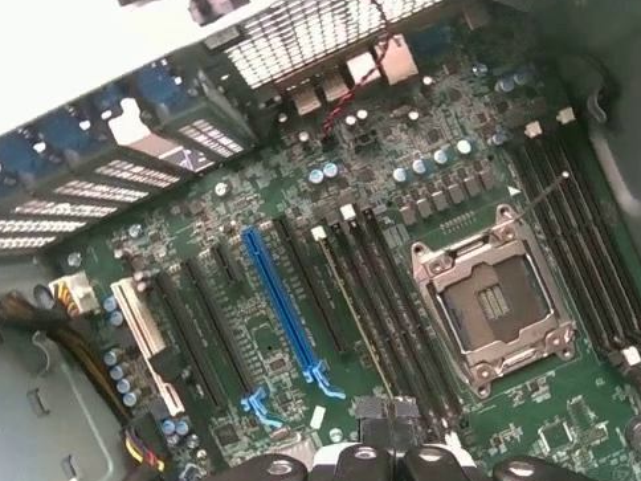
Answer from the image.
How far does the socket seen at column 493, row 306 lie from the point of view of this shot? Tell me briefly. Close to 30.7 centimetres.
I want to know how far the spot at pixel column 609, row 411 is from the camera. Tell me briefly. Around 30.5 centimetres.
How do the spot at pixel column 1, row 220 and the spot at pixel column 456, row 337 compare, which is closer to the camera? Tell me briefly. The spot at pixel column 1, row 220, it seems.
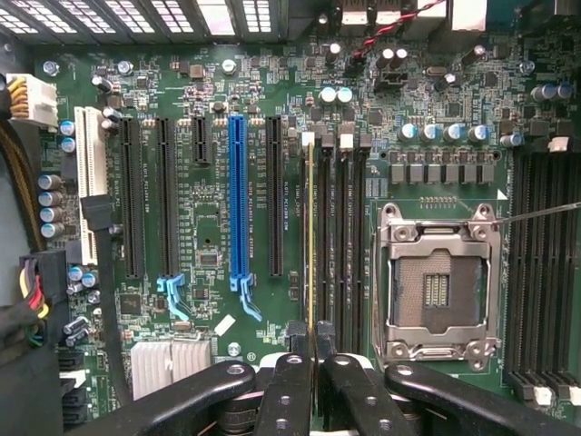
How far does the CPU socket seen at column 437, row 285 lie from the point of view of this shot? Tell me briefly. Close to 21.2 centimetres.
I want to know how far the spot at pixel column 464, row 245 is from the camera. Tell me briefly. Around 20.6 centimetres.
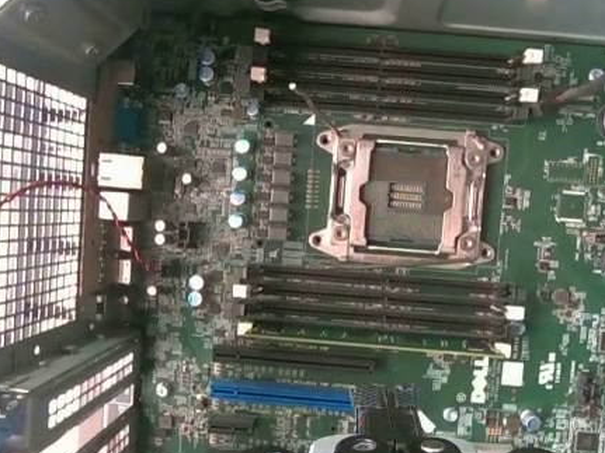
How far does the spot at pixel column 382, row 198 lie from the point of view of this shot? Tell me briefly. Close to 30.4 centimetres.
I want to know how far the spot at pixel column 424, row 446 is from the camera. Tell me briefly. Around 10.9 centimetres.
